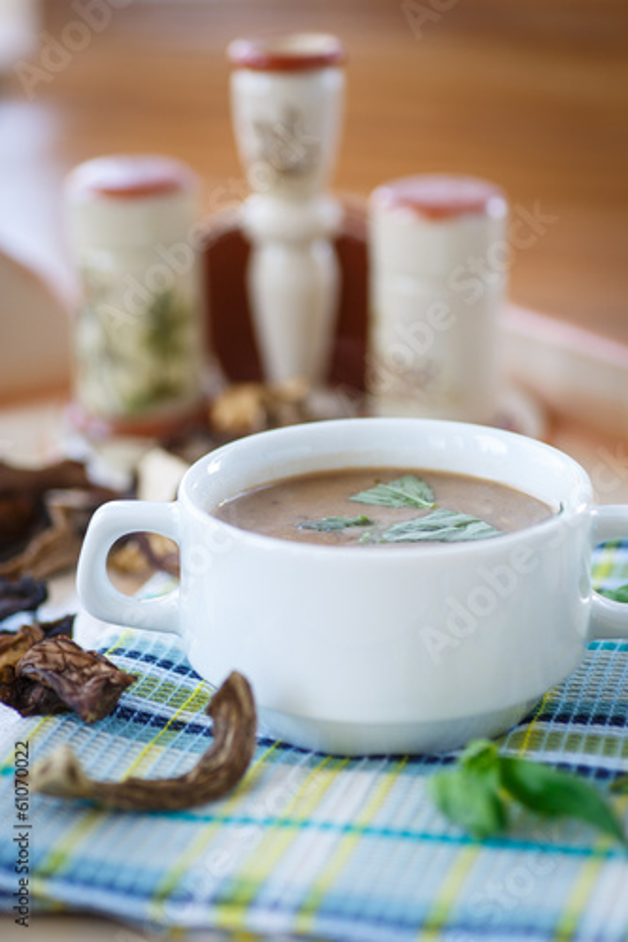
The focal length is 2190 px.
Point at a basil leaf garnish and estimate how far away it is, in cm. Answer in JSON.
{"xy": [515, 784], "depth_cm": 53.1}
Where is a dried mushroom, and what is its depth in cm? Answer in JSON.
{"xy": [168, 790], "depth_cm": 54.1}
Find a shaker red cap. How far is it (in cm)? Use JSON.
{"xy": [442, 196], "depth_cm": 82.2}
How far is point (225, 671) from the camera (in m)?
0.563
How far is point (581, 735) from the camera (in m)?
0.569
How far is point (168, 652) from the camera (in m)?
0.613
